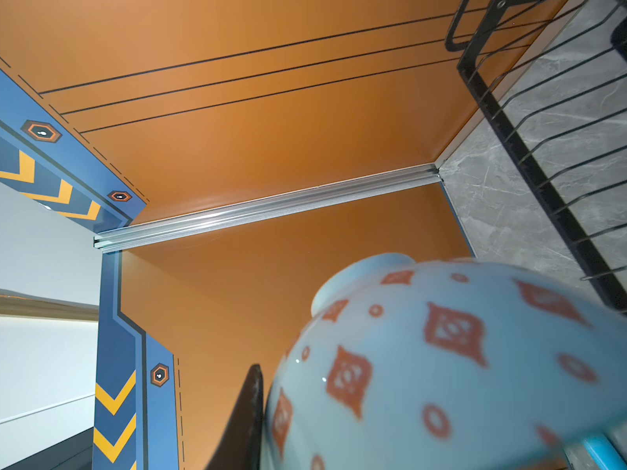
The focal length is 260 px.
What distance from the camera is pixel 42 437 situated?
1420 millimetres

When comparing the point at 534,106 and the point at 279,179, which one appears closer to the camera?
the point at 534,106

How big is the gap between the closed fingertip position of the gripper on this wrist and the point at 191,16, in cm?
37.1

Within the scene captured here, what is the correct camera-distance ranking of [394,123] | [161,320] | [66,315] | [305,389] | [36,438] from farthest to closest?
[66,315]
[36,438]
[161,320]
[394,123]
[305,389]

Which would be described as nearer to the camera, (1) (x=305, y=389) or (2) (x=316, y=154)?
(1) (x=305, y=389)

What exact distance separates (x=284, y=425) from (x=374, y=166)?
2.321 feet

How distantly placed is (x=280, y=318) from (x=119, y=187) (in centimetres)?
45.8

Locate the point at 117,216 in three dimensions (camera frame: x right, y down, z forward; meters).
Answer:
(-0.489, -0.042, 0.599)

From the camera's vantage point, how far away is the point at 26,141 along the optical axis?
0.354m

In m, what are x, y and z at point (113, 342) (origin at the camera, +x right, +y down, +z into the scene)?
(-0.491, 0.247, 0.593)

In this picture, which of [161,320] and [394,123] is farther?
[161,320]

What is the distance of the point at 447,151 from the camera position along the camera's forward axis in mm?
712

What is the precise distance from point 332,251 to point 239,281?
0.849ft

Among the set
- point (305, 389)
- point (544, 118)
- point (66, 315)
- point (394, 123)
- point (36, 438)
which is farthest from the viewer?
point (66, 315)

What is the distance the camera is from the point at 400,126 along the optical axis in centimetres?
59.8

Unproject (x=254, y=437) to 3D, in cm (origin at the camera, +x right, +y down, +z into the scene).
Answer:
(-1.5, 4.6, 6.3)

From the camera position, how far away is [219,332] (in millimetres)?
629

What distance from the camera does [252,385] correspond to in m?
0.080

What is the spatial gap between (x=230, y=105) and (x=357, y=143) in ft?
0.992

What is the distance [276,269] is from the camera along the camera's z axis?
69.1 centimetres

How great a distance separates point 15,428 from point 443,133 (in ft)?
7.849

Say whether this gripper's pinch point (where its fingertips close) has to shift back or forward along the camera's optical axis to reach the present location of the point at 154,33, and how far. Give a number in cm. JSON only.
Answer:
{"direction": "forward", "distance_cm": 19.5}

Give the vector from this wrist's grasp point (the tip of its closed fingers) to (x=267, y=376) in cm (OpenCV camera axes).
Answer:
(-9.8, 26.0, 51.6)

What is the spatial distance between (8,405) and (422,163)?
2.286 meters

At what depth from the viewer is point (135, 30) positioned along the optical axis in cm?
28.0

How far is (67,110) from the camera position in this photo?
33.4cm

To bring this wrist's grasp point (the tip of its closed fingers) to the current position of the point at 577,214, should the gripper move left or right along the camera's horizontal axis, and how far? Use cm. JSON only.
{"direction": "right", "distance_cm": 41.1}
